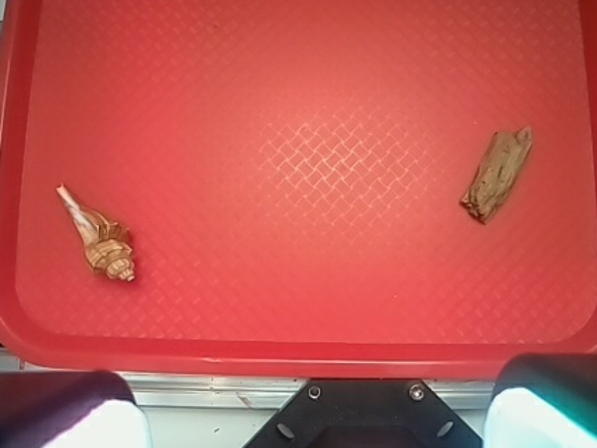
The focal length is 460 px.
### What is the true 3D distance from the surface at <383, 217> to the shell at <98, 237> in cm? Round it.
About 17 centimeters

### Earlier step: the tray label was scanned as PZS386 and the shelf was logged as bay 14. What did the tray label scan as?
The tray label scanned as PZS386.

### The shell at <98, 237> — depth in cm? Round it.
About 27 centimeters

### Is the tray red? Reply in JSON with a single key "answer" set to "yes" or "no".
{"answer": "yes"}

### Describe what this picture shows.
A red textured tray holds a pointed spiral seashell on the left and a small piece of brown wood on the right, with parts of a gripper at the bottom edge.

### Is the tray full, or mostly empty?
mostly empty

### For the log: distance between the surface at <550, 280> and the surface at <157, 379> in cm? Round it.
About 26 centimeters

